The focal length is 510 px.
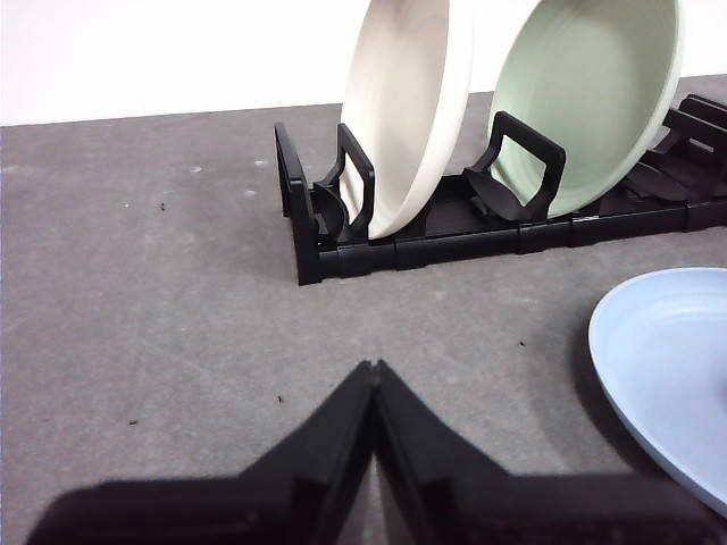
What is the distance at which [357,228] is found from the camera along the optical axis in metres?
0.361

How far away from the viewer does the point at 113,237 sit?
16.05 inches

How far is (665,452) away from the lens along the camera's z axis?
0.215 m

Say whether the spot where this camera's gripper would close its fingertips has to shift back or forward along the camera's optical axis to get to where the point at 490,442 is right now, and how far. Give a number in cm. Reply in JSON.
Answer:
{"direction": "forward", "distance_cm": 12.9}

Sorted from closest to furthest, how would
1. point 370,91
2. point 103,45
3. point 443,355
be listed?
point 443,355 < point 370,91 < point 103,45

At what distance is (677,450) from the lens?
242 mm

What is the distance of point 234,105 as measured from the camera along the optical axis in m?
0.685

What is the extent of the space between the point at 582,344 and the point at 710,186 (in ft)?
0.744

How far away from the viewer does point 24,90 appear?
2.014 feet

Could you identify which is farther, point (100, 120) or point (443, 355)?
point (100, 120)

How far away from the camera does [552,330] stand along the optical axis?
32.0 centimetres

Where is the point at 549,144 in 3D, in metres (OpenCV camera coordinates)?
(0.128, -0.093, 0.373)

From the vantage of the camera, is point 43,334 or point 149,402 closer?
point 149,402

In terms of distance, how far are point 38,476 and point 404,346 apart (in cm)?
19.2

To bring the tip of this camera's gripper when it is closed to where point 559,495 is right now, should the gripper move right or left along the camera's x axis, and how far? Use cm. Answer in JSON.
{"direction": "right", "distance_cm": 1.8}

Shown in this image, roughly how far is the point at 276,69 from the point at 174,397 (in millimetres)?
522

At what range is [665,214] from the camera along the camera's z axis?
0.409 m

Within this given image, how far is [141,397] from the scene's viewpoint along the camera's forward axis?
0.273 m

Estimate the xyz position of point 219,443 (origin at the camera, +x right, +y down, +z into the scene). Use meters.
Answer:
(-0.073, 0.082, 0.250)

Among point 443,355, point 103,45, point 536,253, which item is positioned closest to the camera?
point 443,355

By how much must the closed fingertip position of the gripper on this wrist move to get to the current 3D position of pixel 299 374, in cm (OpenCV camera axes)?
(-4.2, 2.7, 16.5)

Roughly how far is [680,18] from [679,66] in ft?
0.089

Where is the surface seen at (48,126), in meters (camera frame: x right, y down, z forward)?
(-0.388, -0.176, 0.621)

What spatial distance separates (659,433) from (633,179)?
0.924ft

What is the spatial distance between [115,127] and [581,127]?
52.0 centimetres

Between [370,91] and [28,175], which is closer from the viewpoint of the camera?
[370,91]

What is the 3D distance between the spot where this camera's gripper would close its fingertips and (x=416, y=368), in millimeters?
172
